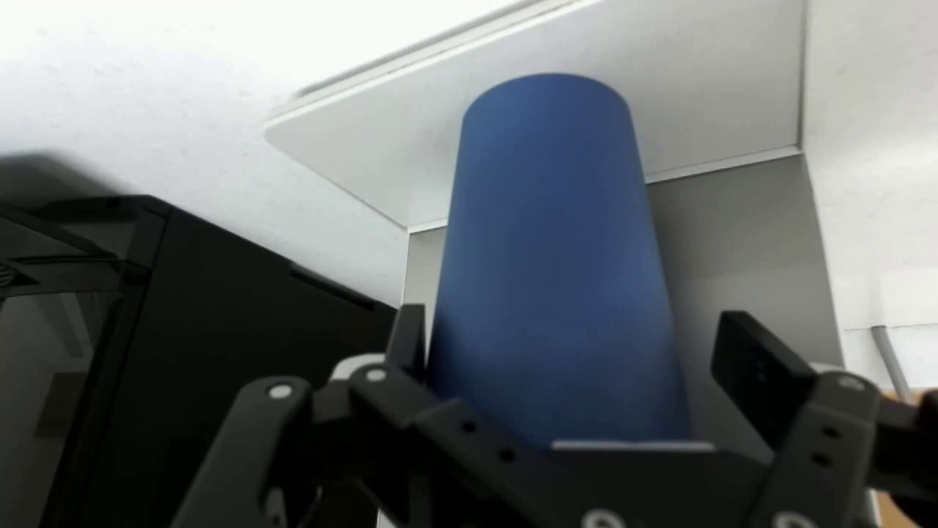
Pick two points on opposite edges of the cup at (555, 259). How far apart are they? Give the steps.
Real size ≈ 6.2 cm
Edge pixels: (442, 264), (658, 255)
Apparent size = √((658 − 442)² + (264 − 255)²) = 216 px
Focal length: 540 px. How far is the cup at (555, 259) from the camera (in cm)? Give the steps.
Distance from the camera = focal length × real size ÷ apparent size = 540 × 6.2 ÷ 216 = 15.5 cm
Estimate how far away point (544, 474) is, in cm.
7.9
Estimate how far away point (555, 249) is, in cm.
14.0
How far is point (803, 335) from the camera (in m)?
0.175
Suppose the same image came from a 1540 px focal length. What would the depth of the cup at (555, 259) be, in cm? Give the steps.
Distance from the camera = focal length × real size ÷ apparent size = 1540 × 6.2 ÷ 216 = 44.2 cm
